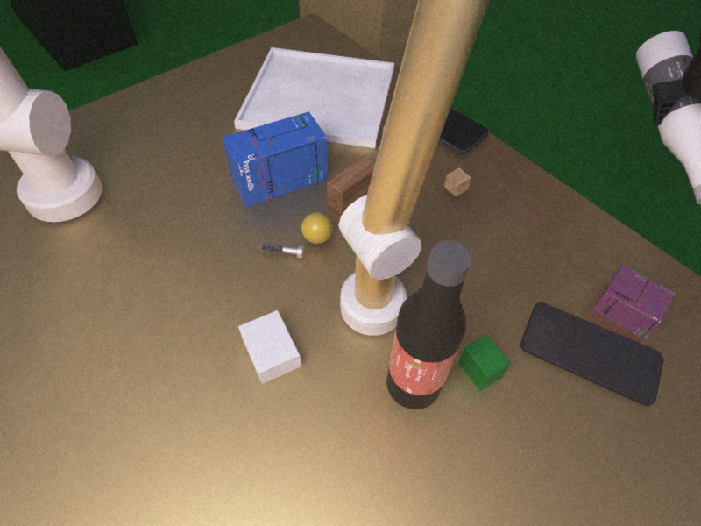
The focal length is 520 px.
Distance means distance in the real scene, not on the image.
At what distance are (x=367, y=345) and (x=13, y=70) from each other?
491 millimetres

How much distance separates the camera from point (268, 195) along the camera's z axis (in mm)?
713

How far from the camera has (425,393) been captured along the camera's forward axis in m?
0.511

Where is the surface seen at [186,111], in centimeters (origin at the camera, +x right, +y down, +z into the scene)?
(-26.4, -24.3, 82.9)

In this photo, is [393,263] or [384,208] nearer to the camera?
[384,208]

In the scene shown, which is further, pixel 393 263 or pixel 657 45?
pixel 657 45

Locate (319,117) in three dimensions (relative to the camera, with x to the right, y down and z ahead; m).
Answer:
(-0.050, -0.231, 0.821)

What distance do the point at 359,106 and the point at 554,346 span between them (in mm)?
484

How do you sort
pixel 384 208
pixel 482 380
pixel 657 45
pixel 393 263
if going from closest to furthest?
pixel 384 208
pixel 393 263
pixel 482 380
pixel 657 45

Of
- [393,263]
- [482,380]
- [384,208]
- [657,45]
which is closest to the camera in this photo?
[384,208]

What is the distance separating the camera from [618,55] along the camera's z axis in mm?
2027

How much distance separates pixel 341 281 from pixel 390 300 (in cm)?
8.5

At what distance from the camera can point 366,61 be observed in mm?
899

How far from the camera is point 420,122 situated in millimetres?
383

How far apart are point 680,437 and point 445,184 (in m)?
0.410

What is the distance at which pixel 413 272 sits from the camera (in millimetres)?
652

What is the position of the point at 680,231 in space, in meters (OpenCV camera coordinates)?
(0.960, -0.093, 1.500)

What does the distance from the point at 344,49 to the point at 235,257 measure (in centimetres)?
49.4

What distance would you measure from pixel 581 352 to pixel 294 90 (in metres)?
0.596

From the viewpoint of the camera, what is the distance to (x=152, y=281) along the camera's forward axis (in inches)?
25.03

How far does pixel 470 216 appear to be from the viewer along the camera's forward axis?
70.9cm

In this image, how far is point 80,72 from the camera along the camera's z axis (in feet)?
6.228
